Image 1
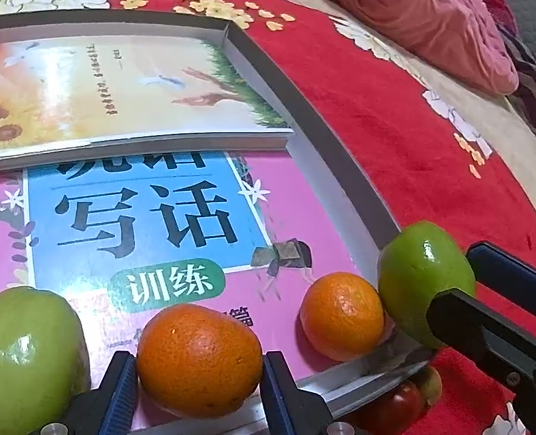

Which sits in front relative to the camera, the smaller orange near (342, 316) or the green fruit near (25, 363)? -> The green fruit.
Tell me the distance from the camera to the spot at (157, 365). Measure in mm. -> ~93 mm.
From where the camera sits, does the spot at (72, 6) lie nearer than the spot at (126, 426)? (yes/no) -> No.
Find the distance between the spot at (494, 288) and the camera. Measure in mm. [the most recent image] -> ~146 mm.
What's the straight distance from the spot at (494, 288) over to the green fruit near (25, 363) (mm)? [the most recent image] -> ~184 mm.
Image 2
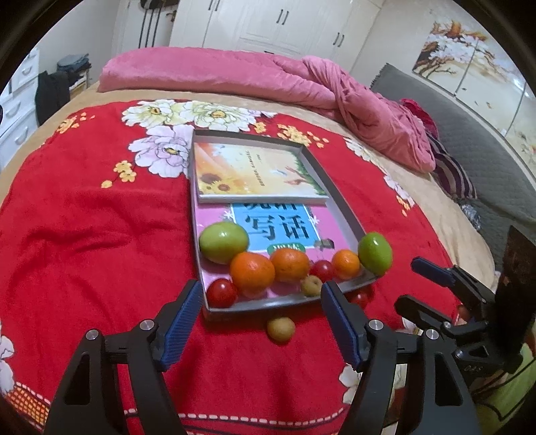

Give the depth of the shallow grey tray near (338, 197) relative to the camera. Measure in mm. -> ~318 mm.
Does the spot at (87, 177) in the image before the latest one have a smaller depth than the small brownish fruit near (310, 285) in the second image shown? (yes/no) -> Yes.
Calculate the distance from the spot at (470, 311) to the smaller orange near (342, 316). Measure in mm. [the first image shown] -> ~52 mm.
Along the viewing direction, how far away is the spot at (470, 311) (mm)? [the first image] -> ~109 mm.
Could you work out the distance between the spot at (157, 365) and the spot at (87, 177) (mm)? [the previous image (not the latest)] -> ~109 mm.
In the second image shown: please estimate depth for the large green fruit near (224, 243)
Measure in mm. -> ~189 mm.
